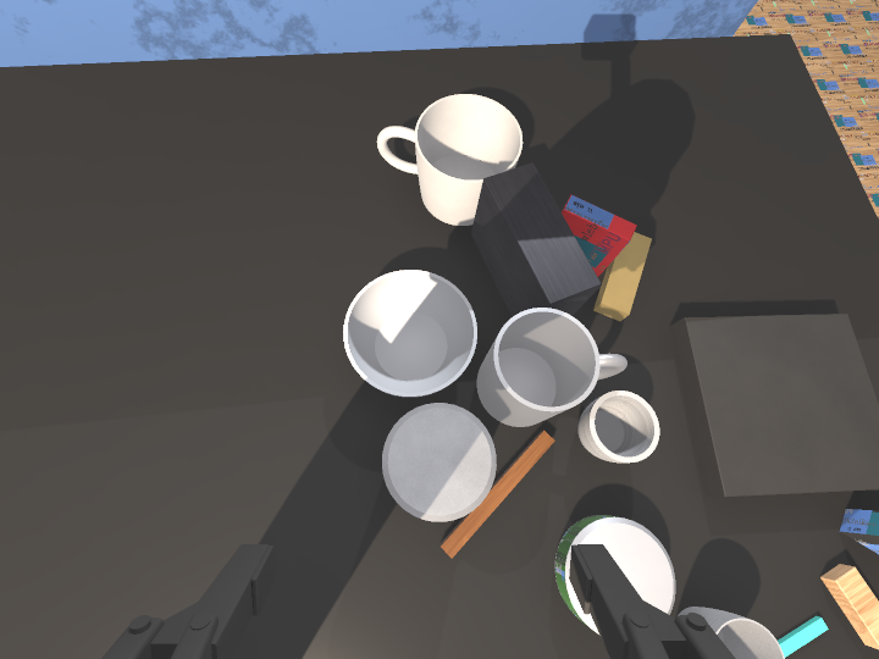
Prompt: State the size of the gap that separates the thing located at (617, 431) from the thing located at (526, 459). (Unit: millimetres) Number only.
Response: 21

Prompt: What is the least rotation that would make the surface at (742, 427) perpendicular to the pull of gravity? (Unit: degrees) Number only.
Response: 0

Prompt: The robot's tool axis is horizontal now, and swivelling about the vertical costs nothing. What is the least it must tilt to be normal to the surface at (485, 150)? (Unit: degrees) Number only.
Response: 6

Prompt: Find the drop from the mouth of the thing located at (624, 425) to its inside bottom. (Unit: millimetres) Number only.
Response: 43

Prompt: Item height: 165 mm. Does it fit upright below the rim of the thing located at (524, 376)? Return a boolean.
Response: false

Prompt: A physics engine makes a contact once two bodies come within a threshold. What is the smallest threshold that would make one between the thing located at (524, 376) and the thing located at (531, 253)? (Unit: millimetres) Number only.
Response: 5

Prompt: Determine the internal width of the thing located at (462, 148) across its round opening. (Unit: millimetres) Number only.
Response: 92

